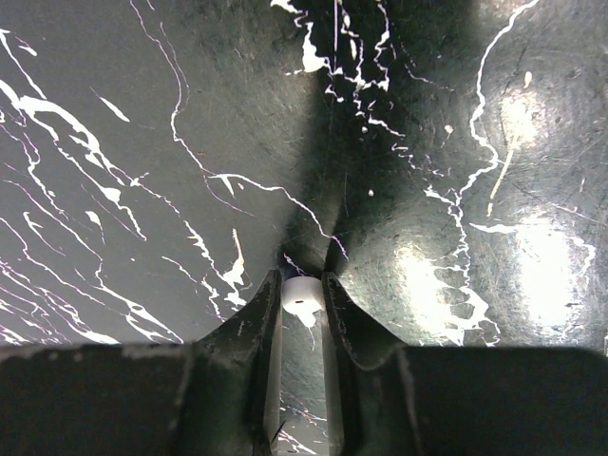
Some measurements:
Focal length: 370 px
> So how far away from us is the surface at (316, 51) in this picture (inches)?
3.7 inches.
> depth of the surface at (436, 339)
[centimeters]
16.2 centimeters.
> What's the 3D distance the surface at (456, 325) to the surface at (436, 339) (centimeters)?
1.4 centimeters.
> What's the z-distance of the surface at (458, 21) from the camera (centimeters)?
8.2 centimeters.
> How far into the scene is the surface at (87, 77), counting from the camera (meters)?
0.112 meters.
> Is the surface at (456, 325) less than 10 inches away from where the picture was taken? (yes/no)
Yes.
